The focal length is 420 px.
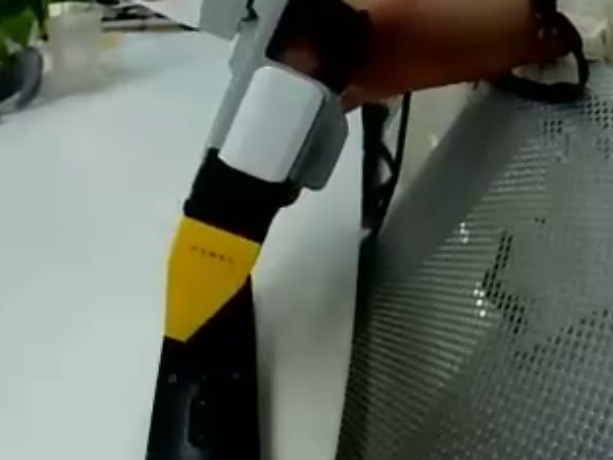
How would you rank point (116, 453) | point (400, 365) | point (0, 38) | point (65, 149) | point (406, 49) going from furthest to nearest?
1. point (0, 38)
2. point (65, 149)
3. point (400, 365)
4. point (406, 49)
5. point (116, 453)

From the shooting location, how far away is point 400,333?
0.179 meters

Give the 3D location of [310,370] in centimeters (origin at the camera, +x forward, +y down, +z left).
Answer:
(16.6, 5.8, -0.3)

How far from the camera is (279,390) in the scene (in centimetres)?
15.4

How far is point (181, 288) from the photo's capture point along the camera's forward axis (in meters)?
0.130

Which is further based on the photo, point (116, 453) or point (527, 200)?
point (527, 200)

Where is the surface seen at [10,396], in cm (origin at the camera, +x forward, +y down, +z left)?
(12.4, 6.5, 11.6)

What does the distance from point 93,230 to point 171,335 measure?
13.0 centimetres

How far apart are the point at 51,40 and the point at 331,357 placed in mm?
577

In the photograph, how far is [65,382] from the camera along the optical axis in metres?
0.137

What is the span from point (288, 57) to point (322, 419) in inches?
4.96

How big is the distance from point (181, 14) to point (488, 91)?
153mm

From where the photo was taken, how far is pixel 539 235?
0.470 ft

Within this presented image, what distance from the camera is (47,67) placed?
0.487 metres

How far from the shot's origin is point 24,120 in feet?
1.357

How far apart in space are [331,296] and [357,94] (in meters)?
0.098

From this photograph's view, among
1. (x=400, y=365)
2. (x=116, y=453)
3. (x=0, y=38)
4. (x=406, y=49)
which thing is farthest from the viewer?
(x=0, y=38)

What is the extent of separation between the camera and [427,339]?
166 mm

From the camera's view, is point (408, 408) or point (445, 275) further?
point (445, 275)

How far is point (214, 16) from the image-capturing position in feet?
0.496

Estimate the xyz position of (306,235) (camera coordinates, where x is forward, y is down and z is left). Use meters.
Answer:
(0.252, 0.004, 0.000)

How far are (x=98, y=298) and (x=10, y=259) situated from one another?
0.073 meters

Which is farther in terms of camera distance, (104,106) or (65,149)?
(104,106)
